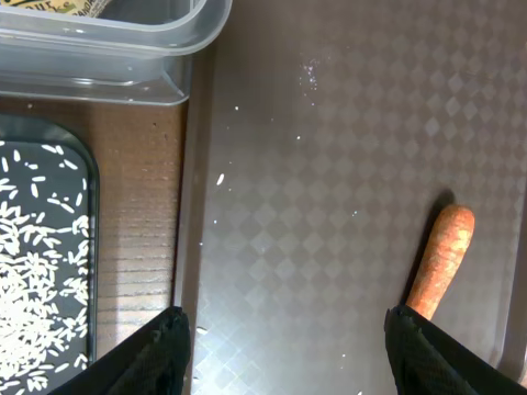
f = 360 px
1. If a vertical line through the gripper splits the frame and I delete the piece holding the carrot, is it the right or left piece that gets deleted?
Right.
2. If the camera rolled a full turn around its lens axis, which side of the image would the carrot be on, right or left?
Right.
